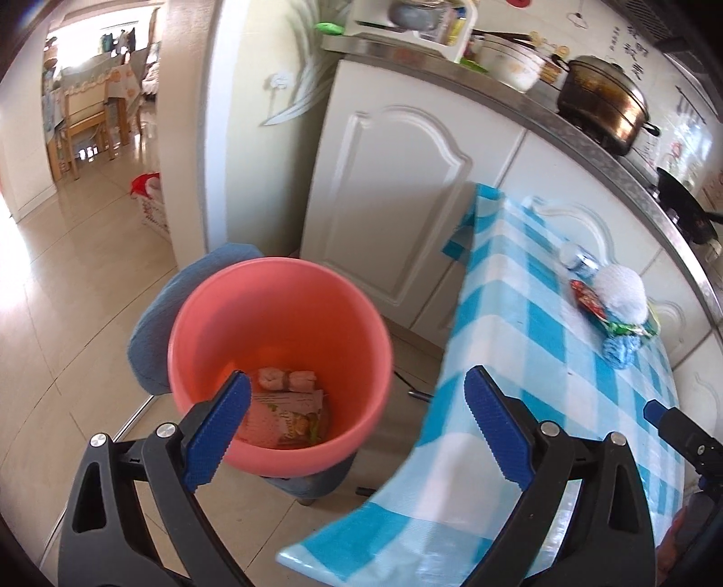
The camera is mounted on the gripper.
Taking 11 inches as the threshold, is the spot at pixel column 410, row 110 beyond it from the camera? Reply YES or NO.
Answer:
YES
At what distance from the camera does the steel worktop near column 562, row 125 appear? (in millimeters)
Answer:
Close to 311 millimeters.
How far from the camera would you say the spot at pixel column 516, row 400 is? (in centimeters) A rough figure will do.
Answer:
It's 8 centimeters away.
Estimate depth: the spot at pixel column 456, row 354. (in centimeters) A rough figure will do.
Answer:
About 22 centimeters.
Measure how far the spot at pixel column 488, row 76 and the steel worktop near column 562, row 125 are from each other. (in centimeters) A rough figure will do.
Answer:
Best guess: 15 centimeters.
